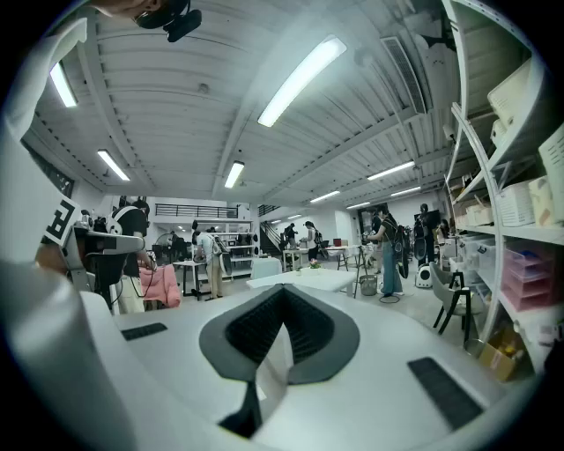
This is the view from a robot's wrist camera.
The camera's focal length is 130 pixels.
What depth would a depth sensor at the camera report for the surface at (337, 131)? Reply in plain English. The camera is separated from the surface at (337, 131) by 2.03 metres.
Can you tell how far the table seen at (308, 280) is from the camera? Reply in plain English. Relative to the camera, the table seen at (308, 280) sits at a depth of 1.02 metres.
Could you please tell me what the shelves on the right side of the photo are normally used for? Storing and organising items
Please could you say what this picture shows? It shows a fisheye view from a gripper-mounted camera of a busy indoor workspace with people, tables and storage shelves.
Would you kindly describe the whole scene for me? This is a wide, fisheye view of a large indoor workspace with a pale ceiling and long bright lights. Several people are standing around the room among white tables and equipment, and shelves holding bins and containers line the right side. A dark gripper is visible in the foreground at the bottom of the picture.
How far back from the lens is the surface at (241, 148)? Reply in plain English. Relative to the camera, the surface at (241, 148) sits at a depth of 2.37 metres.
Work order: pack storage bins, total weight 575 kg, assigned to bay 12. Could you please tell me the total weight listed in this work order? 575 kg
